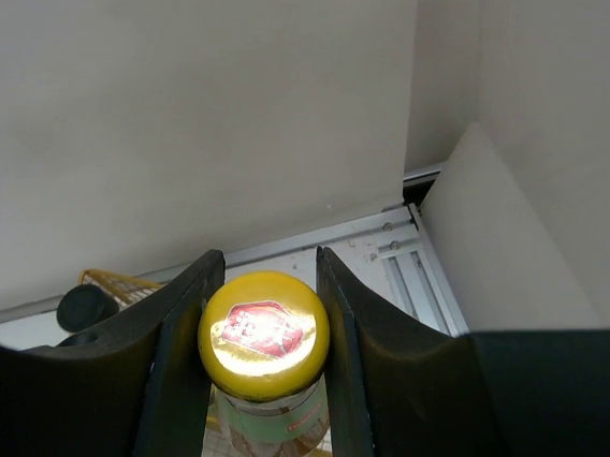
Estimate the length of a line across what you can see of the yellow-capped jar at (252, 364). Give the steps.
Physical size ≈ 2.7 cm
Opposite edges: (204, 364), (322, 364)
Size in the image = 322 - 204 = 118 px
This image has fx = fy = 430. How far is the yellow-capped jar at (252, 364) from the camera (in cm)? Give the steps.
Depth = focal length * physical size / size in the image = 430 * 2.7 / 118 = 9.8 cm
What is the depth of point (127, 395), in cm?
5.9
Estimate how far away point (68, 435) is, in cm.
5.0
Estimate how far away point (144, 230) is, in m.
0.535
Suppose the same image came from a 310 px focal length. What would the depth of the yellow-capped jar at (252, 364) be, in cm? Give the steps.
Depth = focal length * physical size / size in the image = 310 * 2.7 / 118 = 7.1 cm
